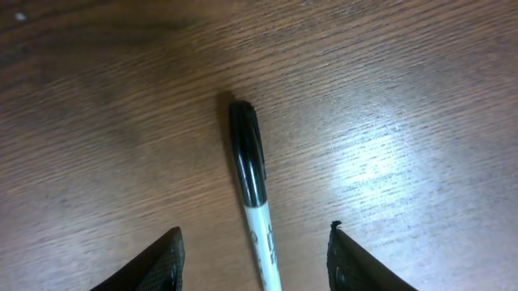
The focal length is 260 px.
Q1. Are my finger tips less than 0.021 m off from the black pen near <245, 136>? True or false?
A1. False.

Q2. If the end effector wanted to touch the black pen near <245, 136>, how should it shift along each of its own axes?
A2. 0.005 m left, 0.026 m up, 0.036 m forward.

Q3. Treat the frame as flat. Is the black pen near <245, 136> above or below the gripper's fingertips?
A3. Above.

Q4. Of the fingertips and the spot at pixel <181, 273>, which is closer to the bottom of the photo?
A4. The spot at pixel <181, 273>.

